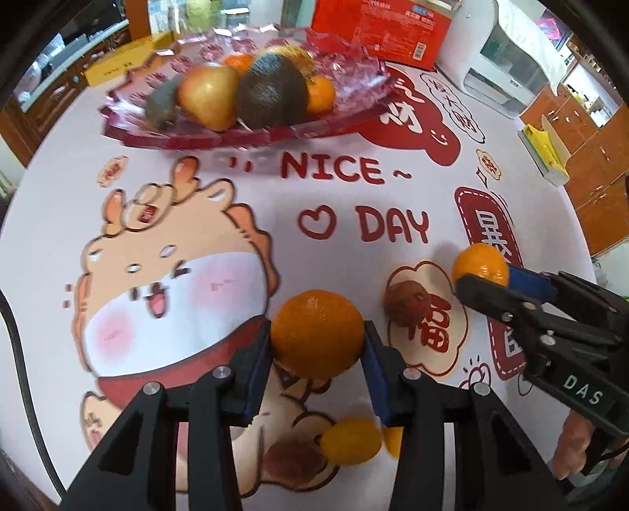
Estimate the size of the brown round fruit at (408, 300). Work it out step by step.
True span ≈ 3.0 cm
Opposite edges: (390, 319), (423, 286)
Apparent span = √((423 − 390)² + (319 − 286)²) = 47 px
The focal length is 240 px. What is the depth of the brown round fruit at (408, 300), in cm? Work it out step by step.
Depth = focal length × true span ÷ apparent span = 240 × 3.0 ÷ 47 = 15.3 cm
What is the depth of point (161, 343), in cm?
13.2
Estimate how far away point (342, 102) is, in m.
0.192
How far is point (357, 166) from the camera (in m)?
0.204
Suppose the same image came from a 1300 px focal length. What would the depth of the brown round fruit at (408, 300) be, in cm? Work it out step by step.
Depth = focal length × true span ÷ apparent span = 1300 × 3.0 ÷ 47 = 83.0 cm
